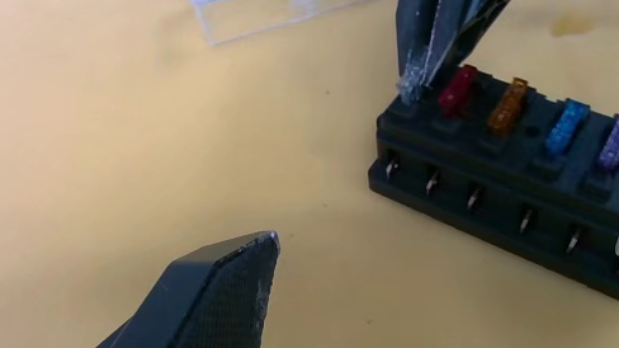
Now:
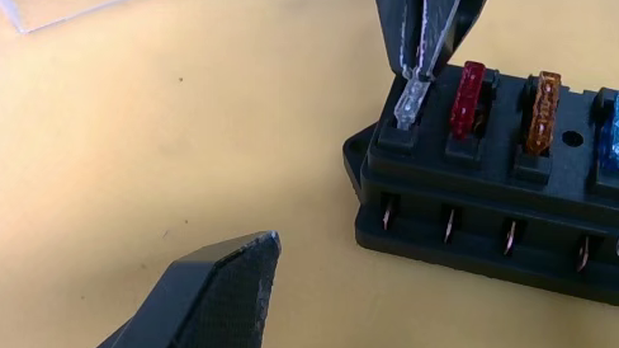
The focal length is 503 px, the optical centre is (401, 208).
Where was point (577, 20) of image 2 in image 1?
[606, 50]
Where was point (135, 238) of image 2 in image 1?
[216, 182]
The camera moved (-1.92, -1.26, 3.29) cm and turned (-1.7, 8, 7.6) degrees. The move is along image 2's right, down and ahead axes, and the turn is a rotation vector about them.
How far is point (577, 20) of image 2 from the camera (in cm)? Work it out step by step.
In image 1: (606, 50)
Lens distortion: small
Without the rotation = (606, 50) rotated by (1.7, -8, -7.6) degrees = (507, 20)
Parallax in x = 507 - 577 = -70 px
Pixels from centre = 507 - 401 = 106 px
Depth = (focal length × move right - pixels from centre × move ahead) / parallax = (503 × (-1.92) - 106 × 3.29) / (-70) = (-965.76 - 348.74) / (-70) = -1314.5 / (-70) = 18.8 cm
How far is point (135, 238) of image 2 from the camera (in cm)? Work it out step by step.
In image 1: (216, 182)
Lens distortion: small
Without the rotation = (216, 182) rotated by (1.7, -8, -7.6) degrees = (128, 196)
Parallax in y = 196 - 238 = -42 px
Pixels from centre = 196 - 208 = -12 px
Depth = (focal length × move down - pixels from centre × move ahead) / parallax = (503 × (-1.26) - (-12) × 3.29) / (-42) = (-633.78 - (-39.48)) / (-42) = -594.3 / (-42) = 14.1 cm
